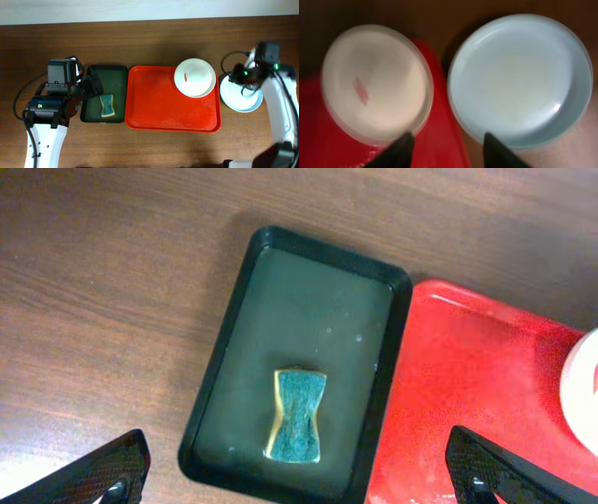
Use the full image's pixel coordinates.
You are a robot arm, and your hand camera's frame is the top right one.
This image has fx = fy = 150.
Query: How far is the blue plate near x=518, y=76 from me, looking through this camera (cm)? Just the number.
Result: 22.7
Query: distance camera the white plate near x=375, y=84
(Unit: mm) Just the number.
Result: 266
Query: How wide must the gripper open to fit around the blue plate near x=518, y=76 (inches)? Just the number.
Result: 7.6
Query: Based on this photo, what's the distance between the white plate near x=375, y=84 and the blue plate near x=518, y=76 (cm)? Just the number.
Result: 23.7
